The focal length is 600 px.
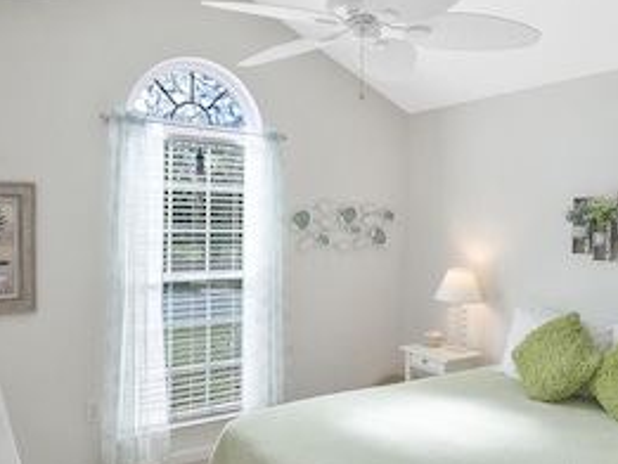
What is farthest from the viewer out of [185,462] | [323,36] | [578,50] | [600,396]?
[185,462]

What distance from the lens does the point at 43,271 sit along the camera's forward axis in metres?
3.34

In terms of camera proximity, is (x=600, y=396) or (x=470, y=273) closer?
(x=600, y=396)

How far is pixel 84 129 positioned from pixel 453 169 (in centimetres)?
239

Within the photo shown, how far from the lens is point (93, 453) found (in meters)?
3.50

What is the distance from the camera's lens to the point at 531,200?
3642 millimetres

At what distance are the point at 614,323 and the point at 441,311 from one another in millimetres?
1402

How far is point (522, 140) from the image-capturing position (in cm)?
370

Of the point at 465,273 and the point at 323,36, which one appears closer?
the point at 323,36

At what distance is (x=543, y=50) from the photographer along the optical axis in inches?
128

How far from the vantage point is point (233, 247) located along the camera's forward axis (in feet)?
13.0

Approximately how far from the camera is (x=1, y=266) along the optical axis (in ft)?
10.6

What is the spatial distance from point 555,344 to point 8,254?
2.82 m

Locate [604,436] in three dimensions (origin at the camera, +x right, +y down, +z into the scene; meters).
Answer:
(1.20, 0.82, 2.35)

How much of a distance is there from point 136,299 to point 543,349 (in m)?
2.23

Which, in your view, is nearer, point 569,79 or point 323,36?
point 323,36

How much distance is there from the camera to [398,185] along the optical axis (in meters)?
4.59

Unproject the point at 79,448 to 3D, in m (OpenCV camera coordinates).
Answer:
(-1.25, 1.20, 3.46)

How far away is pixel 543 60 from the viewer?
333 centimetres

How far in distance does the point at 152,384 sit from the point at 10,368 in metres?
0.75

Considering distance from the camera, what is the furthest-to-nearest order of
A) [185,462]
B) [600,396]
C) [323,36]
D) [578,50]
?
[185,462] > [578,50] > [600,396] > [323,36]

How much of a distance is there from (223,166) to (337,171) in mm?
830

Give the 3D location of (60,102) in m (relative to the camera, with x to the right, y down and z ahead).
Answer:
(-1.31, -0.69, 3.33)
